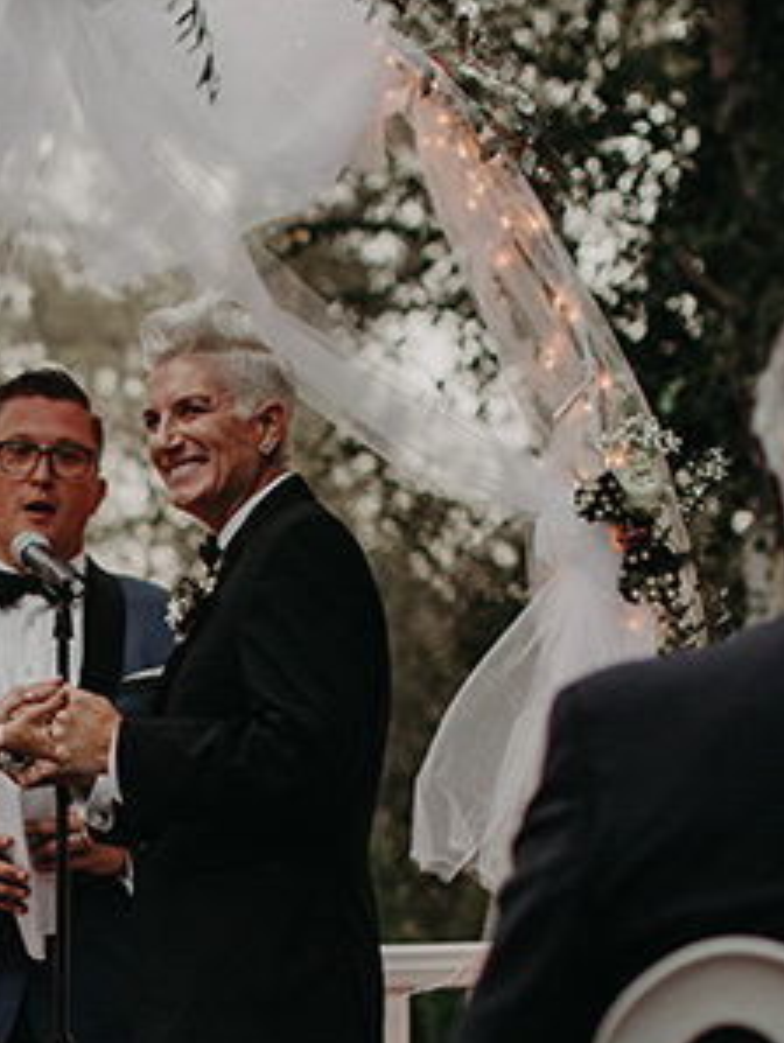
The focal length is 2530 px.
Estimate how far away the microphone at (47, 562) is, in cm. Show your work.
Edges: (14, 537), (78, 594)
True size parallel to the image plane: about 11.3 cm
Apparent size = sqrt((78 - 14)^2 + (594 - 537)^2) = 86 px
Depth = focal length * true size / apparent size = 2530 * 11.3 / 86 = 332.4 cm
